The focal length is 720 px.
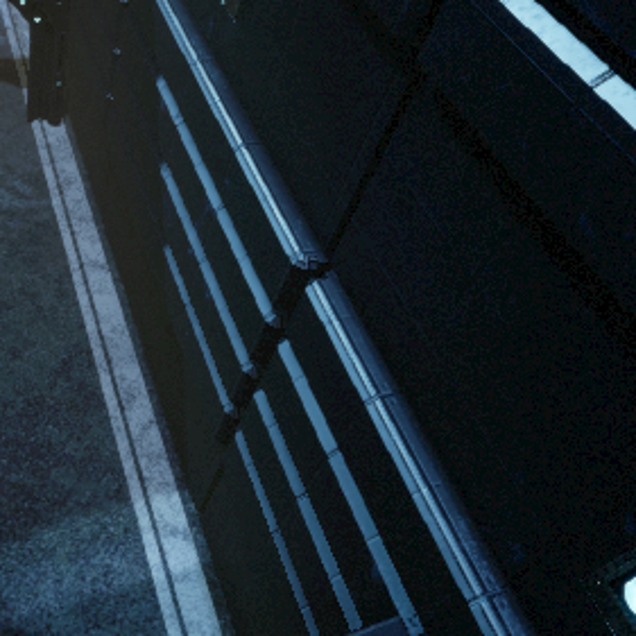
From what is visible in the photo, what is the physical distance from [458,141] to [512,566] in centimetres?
280

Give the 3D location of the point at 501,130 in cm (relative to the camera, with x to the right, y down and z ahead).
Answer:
(103, -110, 427)

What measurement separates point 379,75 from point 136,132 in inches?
230

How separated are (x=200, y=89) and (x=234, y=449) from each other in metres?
4.22

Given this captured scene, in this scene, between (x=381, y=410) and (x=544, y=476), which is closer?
(x=544, y=476)

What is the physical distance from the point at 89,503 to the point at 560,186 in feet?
29.1

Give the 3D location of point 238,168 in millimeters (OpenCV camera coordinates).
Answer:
(-838, -1563, 7398)

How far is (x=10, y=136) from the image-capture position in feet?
46.9

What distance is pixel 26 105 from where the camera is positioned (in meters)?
15.0

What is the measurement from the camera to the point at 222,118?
762 cm

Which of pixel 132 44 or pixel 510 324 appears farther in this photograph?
pixel 132 44

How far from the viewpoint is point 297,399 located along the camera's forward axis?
716 centimetres

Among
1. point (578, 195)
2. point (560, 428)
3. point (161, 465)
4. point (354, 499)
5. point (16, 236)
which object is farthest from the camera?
point (16, 236)

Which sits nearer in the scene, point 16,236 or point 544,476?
point 544,476

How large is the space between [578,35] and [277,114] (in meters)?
3.57

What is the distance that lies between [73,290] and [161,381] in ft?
8.32

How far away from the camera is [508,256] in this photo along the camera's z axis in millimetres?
4751

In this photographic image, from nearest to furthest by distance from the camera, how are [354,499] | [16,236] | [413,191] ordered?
1. [413,191]
2. [354,499]
3. [16,236]

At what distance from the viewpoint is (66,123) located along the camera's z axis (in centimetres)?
1506

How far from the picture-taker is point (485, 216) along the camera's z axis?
15.9ft

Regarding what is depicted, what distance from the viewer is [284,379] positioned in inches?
289

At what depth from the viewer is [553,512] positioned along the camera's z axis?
4.92 metres

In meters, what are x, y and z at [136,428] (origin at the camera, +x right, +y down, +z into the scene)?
(-2.92, 1.72, 11.67)
